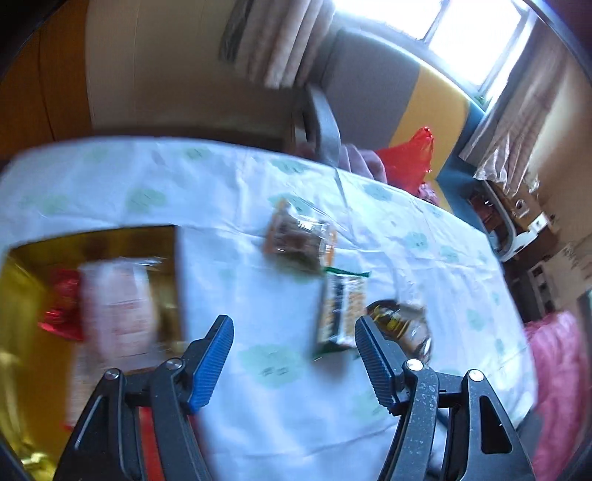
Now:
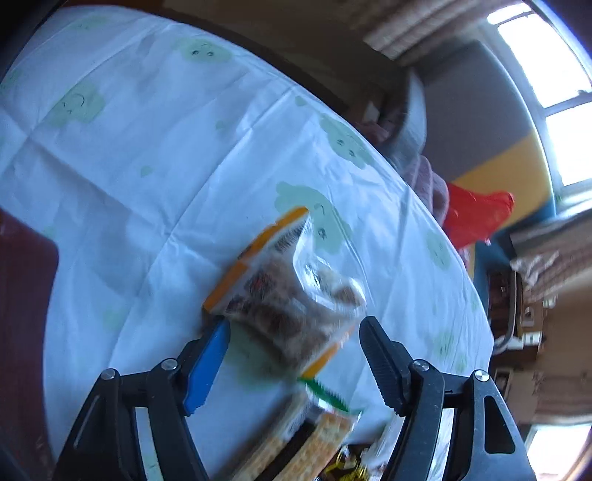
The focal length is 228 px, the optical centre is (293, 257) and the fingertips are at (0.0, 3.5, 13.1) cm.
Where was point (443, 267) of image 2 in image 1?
[386, 199]
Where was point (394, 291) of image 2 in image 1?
[354, 221]
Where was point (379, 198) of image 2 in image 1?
[321, 182]
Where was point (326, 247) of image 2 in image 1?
[304, 214]
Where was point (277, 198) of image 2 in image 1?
[270, 202]
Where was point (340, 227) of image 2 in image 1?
[306, 204]
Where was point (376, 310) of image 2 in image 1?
[347, 232]
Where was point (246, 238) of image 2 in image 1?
[268, 222]
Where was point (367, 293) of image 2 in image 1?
[337, 225]
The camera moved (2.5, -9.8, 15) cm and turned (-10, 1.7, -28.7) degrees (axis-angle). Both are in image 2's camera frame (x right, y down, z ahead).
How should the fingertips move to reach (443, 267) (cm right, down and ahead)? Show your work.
In image 1: (386, 199)
Lens distortion: large, but it mostly cancels out here
Without the rotation = (386, 199) rotated by (10, -1.7, 28.7) degrees = (409, 210)
Disparity in y = 210 - 267 = -57 px
Pixels from centre = 210 - 257 = -47 px
Depth = (focal length · move down - pixels from centre · move ahead) / disparity = (228 · (-9.8) - (-47) · 15) / (-57) = (-2234.4 - (-705)) / (-57) = -1529.4 / (-57) = 26.8 cm
Right of the camera ≈ 21.0 cm
Down from the camera ≈ 1.3 cm
From the fingertips = (right, down, depth) - fingertips = (21.0, 1.3, 26.8) - (0.0, 3.5, 13.1) = (21.0, -2.2, 13.7) cm
Between the fingers? no
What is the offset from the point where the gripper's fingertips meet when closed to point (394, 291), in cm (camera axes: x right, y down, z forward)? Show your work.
In image 1: (354, 221)
Lens distortion: small
Without the rotation = (354, 221) rotated by (10, -1.7, 28.7) degrees = (369, 214)
Disparity in y = 214 - 291 = -77 px
Pixels from centre = 214 - 257 = -43 px
Depth = (focal length · move down - pixels from centre · move ahead) / disparity = (228 · (-9.8) - (-43) · 15) / (-77) = (-2234.4 - (-645)) / (-77) = -1589.4 / (-77) = 20.6 cm
Right of the camera ≈ 9.9 cm
Down from the camera ≈ 3.3 cm
From the fingertips = (right, down, depth) - fingertips = (9.9, 3.3, 20.6) - (0.0, 3.5, 13.1) = (9.9, -0.2, 7.5) cm
Between the fingers? no
